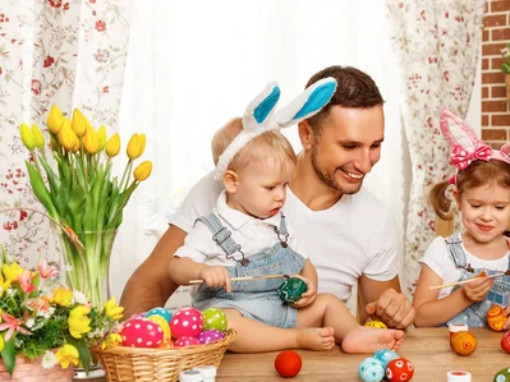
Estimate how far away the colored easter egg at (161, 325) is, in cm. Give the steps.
Edge pixels: (151, 315), (170, 340)
Physical size ≈ 5.9 cm
Apparent size = √((170 - 151)² + (340 - 315)²) = 31 px
Focal length ≈ 920 px
Depth = focal length · physical size / apparent size = 920 · 5.9 / 31 = 175.1 cm
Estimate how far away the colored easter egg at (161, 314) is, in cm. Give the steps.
Edge pixels: (146, 312), (171, 318)
Physical size ≈ 5.1 cm
Apparent size = √((171 - 146)² + (318 - 312)²) = 26 px
Depth = focal length · physical size / apparent size = 920 · 5.1 / 26 = 180.5 cm
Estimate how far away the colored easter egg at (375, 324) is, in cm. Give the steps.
Edge pixels: (364, 323), (387, 327)
Physical size ≈ 5.6 cm
Apparent size = √((387 - 364)² + (327 - 323)²) = 23 px
Depth = focal length · physical size / apparent size = 920 · 5.6 / 23 = 224.0 cm
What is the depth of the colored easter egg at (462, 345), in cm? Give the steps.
Edge pixels: (450, 343), (477, 343)
Physical size ≈ 6.0 cm
Apparent size = 477 - 450 = 27 px
Depth = focal length · physical size / apparent size = 920 · 6.0 / 27 = 204.4 cm
